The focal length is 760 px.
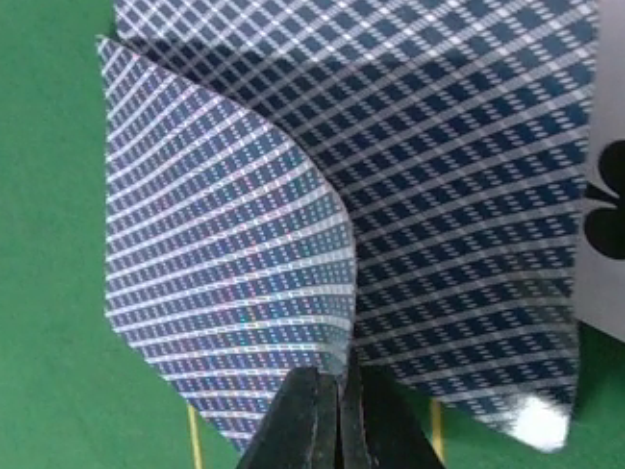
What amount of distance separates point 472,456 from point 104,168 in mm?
85

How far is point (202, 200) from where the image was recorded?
0.119 m

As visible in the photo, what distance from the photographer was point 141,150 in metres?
0.127

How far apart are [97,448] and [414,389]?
0.325 feet

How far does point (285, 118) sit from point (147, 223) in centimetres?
4.1

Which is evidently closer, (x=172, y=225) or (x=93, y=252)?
(x=172, y=225)

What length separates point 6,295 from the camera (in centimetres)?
18.5

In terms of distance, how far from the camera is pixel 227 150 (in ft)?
0.362

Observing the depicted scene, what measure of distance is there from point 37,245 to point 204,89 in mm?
79

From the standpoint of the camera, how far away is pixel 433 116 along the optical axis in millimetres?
88

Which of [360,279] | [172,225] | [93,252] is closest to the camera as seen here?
[360,279]

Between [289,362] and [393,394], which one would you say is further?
[289,362]

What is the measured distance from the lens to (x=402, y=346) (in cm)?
10.4

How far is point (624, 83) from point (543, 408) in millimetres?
44

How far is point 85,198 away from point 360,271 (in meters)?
0.074

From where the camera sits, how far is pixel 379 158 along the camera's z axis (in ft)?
0.311

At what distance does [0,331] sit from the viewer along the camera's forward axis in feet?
0.629

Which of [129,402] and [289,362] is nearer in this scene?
[289,362]

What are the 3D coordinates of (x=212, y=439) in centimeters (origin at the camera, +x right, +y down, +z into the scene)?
(-1.9, 3.9, 14.9)

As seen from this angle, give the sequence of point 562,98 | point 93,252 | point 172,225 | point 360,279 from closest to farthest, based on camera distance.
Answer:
1. point 562,98
2. point 360,279
3. point 172,225
4. point 93,252

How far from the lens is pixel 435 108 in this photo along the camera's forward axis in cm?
8.7

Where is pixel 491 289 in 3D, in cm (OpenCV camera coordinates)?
(2.2, 0.7, 9.3)

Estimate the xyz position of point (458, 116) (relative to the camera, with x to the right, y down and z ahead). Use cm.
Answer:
(1.7, -1.4, 8.6)
